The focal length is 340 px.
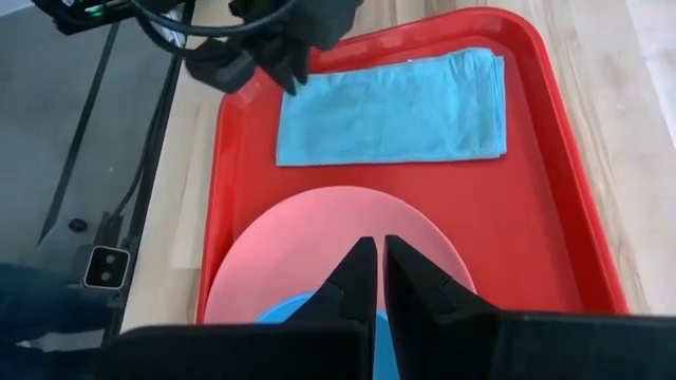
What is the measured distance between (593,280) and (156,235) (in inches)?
17.06

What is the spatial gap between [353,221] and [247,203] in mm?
129

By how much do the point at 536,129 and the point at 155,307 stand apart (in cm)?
42.6

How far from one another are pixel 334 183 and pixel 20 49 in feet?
10.097

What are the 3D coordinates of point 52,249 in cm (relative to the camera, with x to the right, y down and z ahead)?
(-136.6, 27.9, 158.5)

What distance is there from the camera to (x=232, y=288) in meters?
0.333

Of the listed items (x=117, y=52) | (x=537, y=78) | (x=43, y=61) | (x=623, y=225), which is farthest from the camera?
(x=43, y=61)

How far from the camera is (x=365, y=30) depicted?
1.361ft

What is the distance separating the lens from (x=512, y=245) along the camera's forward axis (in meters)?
0.287

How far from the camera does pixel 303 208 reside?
1.097 feet

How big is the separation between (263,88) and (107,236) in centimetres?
24.8

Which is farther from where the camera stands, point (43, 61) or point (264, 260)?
point (43, 61)

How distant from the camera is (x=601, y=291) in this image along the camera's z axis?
0.804 feet

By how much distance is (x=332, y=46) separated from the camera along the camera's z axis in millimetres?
282

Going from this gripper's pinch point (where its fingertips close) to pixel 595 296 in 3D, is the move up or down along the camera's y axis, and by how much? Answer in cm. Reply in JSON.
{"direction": "down", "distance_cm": 6.0}

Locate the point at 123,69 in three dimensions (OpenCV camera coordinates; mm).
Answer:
(-1241, -676, 1903)

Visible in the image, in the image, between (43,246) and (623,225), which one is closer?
(623,225)

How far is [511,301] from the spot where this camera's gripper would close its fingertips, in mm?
219

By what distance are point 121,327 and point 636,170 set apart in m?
0.522

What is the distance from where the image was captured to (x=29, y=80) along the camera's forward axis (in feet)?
7.034

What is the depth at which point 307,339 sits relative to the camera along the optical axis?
3.5cm

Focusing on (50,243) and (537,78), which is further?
(50,243)

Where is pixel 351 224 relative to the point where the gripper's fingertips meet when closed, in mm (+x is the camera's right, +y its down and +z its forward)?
(-4, 14, 214)

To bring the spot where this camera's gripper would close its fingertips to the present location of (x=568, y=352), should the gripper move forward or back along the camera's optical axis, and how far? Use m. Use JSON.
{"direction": "back", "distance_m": 0.074}

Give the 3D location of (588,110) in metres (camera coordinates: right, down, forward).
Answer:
(0.219, -0.071, 0.305)

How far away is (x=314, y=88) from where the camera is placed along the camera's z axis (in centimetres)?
40.1

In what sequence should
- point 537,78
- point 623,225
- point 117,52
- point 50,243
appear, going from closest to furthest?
point 623,225, point 537,78, point 50,243, point 117,52
